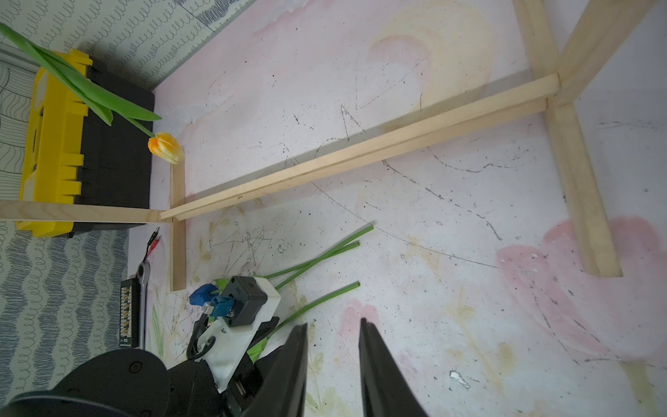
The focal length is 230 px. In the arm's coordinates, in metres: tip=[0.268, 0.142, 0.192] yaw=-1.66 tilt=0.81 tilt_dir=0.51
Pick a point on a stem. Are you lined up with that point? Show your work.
Stem: pixel (353, 285)
Where the gripper would land if it went straight down: (418, 283)
Error right in the picture ≈ -0.076 m
Error up in the picture ≈ -0.007 m
Picture right, in the arm's axes = (cos(yaw), sin(yaw)) = (cos(-1.66), sin(-1.66)) = (-0.089, -0.996)
Picture up, in the arm's axes = (-sin(yaw), cos(yaw)) = (0.996, -0.089)
Move = error right * picture right + error up * picture up = -0.076 * (-0.089, -0.996) + (-0.007) * (0.996, -0.089) = (0.000, 0.076) m
Target = tip + move = (0.268, 0.142) + (0.000, 0.076) = (0.268, 0.218) m
Distance to move = sqrt(0.000^2 + 0.076^2) = 0.076 m
Lined up (within 0.02 m)? 0.076 >= 0.02, so no
